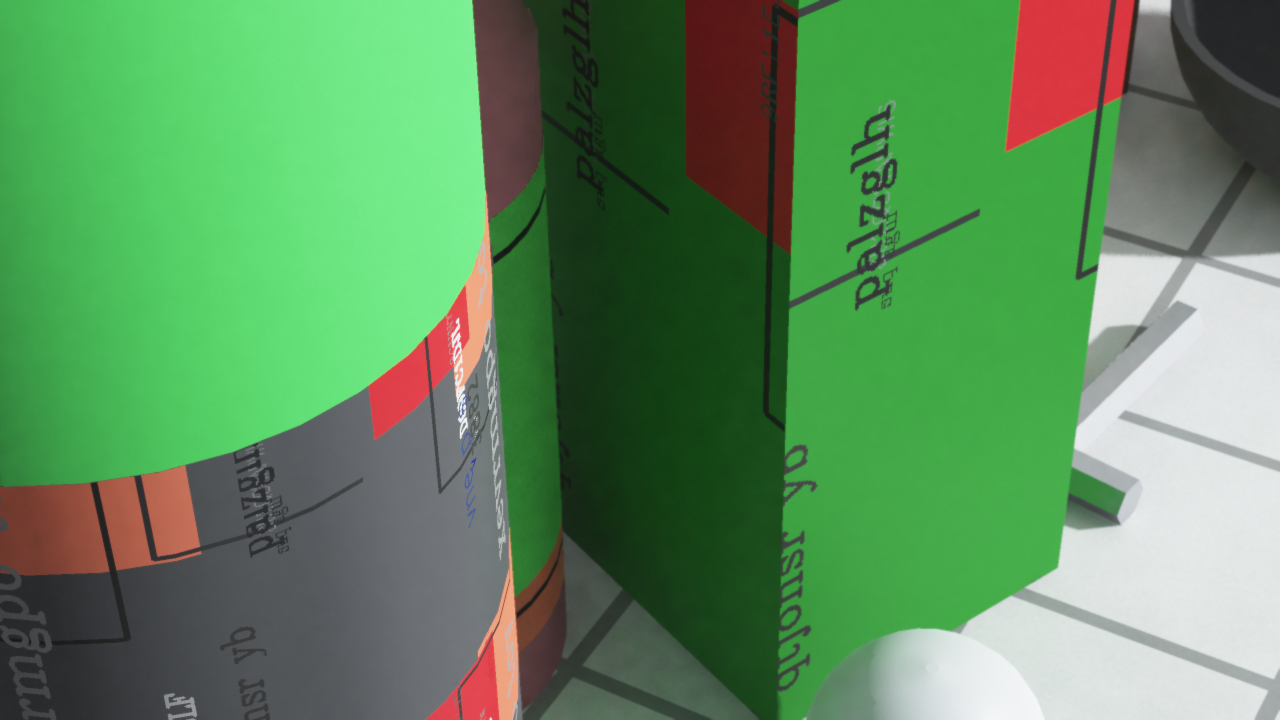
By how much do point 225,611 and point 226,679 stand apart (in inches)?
0.40

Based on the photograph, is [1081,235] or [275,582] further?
[1081,235]

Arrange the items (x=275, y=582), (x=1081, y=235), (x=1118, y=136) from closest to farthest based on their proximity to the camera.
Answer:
(x=275, y=582)
(x=1081, y=235)
(x=1118, y=136)

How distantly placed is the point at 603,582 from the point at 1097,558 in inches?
3.65

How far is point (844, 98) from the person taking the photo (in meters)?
0.340

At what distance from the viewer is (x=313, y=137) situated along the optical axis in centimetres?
23.1

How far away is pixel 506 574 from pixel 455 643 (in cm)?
1.9

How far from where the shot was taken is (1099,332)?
0.503 m

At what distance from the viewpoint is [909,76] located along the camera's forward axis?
347 millimetres

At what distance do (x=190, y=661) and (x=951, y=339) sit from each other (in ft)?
0.541

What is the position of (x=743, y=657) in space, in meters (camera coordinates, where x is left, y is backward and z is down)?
(-0.018, -0.417, 0.051)

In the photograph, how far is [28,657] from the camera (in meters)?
0.258

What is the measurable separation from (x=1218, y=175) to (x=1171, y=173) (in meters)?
0.010

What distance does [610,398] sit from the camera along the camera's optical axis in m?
0.419

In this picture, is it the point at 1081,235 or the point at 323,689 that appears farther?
the point at 1081,235

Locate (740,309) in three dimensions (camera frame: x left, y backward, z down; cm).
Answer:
(-1.5, -37.0, -0.8)

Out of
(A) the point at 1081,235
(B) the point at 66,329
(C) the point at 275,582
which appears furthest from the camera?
(A) the point at 1081,235

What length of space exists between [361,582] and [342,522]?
0.010 m

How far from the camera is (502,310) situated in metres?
0.368

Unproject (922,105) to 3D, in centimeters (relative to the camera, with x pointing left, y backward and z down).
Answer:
(-4.1, -35.2, -3.7)

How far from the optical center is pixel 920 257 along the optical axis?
37.1 cm

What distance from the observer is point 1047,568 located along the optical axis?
0.446 metres

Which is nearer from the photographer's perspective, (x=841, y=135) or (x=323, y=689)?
(x=323, y=689)
